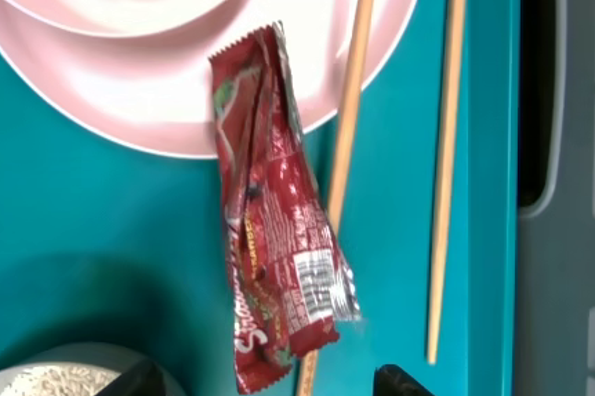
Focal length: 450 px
Seen in this image, does the teal tray seen at x=25, y=228 lie right or left of the gripper?
a) left
b) right
-> a)
Is the red snack wrapper seen at x=289, y=271 within 50 mm of the axis the gripper points along?
a) No
b) Yes
-> b)
